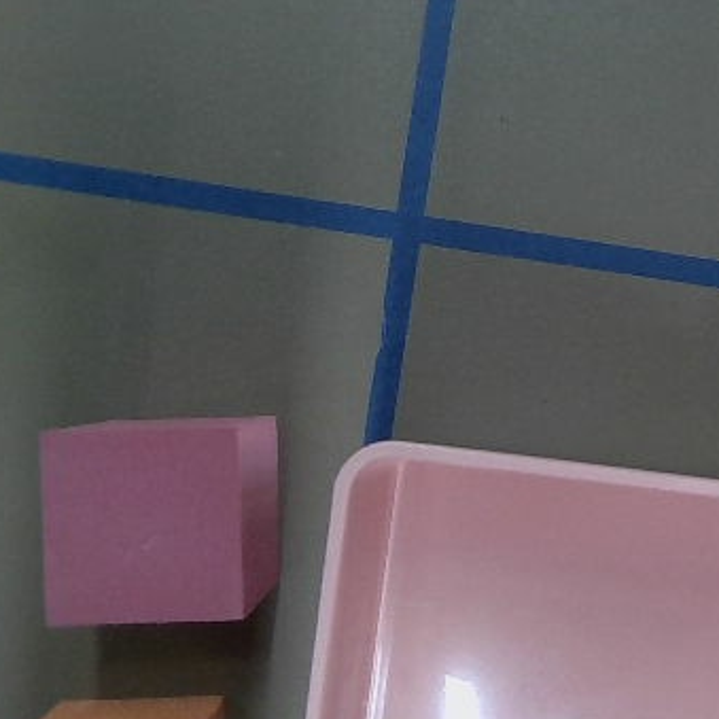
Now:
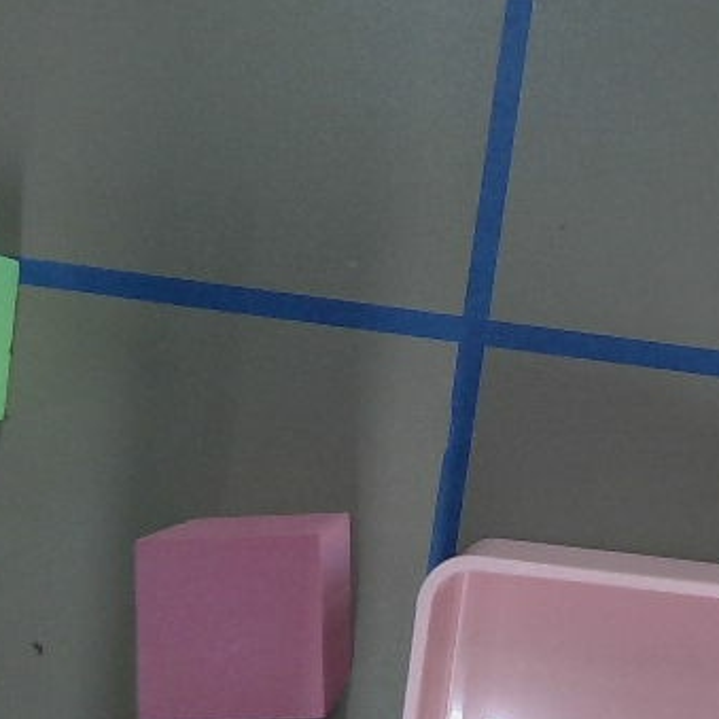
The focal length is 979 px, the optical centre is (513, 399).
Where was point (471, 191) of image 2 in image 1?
[407, 79]
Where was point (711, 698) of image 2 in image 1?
[651, 609]
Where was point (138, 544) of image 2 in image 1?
[45, 436]
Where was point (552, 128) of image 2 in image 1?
[493, 12]
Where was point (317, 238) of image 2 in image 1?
[242, 125]
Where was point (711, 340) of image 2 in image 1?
[656, 240]
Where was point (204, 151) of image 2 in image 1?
[121, 29]
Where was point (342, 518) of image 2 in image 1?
[268, 420]
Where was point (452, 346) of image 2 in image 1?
[386, 243]
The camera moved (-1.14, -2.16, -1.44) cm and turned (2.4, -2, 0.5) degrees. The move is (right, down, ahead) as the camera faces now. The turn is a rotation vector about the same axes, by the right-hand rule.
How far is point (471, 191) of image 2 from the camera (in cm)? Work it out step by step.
Match in image 1: (407, 79)
Lens distortion: small
Without the rotation = (407, 79) rotated by (-2.4, 2, -0.5) degrees = (440, 126)
Shift in y = 126 - 191 = -65 px
Pixels from centre = 126 - 399 = -273 px
Depth = (focal length * move down - pixels from centre * move ahead) / shift = (979 * (-2.16) - (-273) * (-1.44)) / (-65) = (-2114.64 - 393.12) / (-65) = -2507.76 / (-65) = 38.6 cm
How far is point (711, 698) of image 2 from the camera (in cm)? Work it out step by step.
Match in image 1: (651, 609)
Lens distortion: small
Without the rotation = (651, 609) rotated by (-2.4, 2, -0.5) degrees = (690, 652)
Shift in y = 652 - 698 = -46 px
Pixels from centre = 652 - 399 = 253 px
Depth = (focal length * move down - pixels from centre * move ahead) / shift = (979 * (-2.16) - 253 * (-1.44)) / (-46) = (-2114.64 - (-364.32)) / (-46) = -1750.32 / (-46) = 38.1 cm
